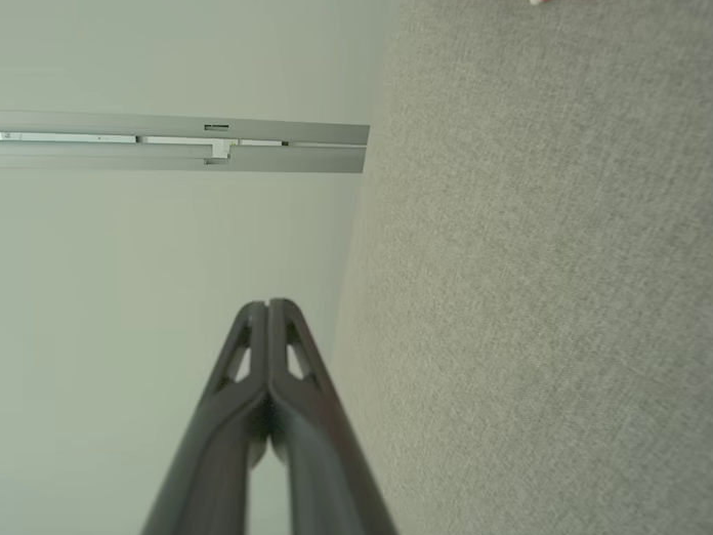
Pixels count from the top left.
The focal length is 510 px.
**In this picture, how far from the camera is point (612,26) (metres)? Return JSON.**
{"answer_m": 0.192}

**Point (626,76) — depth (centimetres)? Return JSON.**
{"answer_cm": 18.7}

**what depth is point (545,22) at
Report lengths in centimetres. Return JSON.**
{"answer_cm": 22.5}

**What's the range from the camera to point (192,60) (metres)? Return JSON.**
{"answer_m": 0.585}

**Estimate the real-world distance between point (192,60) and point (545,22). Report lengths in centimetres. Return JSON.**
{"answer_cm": 47.5}

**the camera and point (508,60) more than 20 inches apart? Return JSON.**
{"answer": false}

